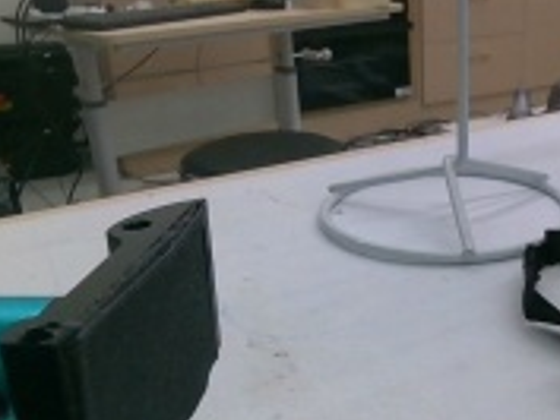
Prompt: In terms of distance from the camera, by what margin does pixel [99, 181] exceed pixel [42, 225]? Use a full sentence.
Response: From the viewpoint, pixel [99, 181] is farther than pixel [42, 225] by approximately 1.50 m.

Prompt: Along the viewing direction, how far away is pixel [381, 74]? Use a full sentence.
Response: The distance from the camera to pixel [381, 74] is 3.04 m.

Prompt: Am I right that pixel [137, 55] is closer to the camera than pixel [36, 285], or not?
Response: no

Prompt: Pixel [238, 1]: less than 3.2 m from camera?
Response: yes

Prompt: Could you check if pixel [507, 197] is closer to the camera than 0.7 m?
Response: yes

